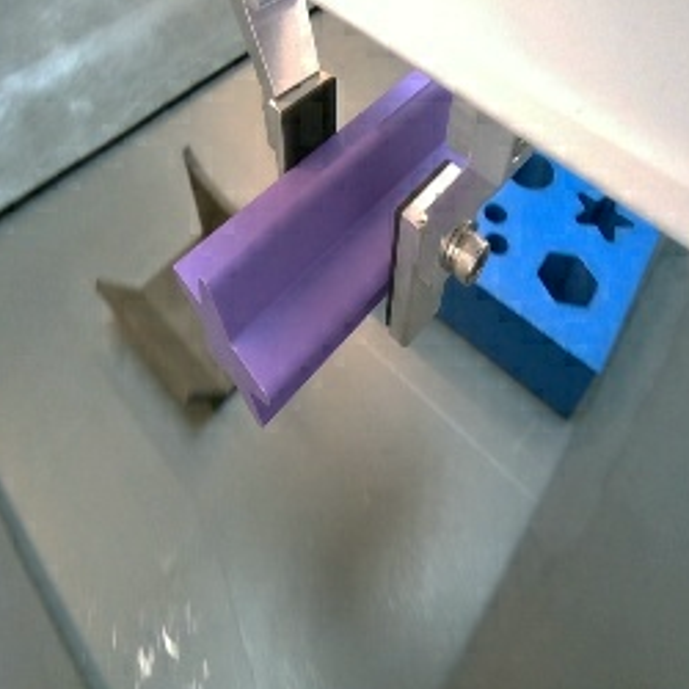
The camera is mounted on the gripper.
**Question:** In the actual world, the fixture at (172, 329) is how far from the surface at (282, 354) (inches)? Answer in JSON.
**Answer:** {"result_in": 10.4}

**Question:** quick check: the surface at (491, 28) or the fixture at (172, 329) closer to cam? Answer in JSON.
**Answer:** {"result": "surface at (491, 28)"}

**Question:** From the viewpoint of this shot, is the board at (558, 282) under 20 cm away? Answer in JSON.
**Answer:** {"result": false}

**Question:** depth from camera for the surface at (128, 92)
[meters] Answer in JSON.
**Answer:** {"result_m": 0.472}

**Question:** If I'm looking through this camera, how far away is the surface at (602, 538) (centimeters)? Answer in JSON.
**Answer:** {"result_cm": 24.1}

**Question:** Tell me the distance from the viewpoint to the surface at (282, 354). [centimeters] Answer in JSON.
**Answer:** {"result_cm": 11.3}

